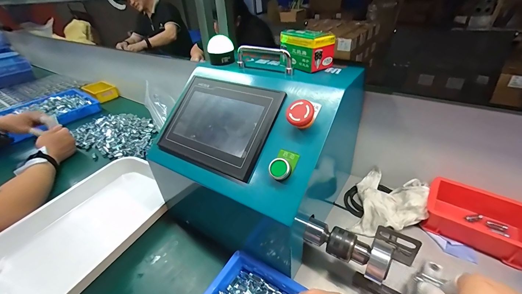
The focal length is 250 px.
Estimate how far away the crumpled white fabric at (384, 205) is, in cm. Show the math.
Edges: (356, 193), (429, 193)
Physical size: about 13.7 cm
Size in the image = 429 - 356 = 73 px
Distance = focal length * physical size / size in the image = 250 * 13.7 / 73 = 46.9 cm
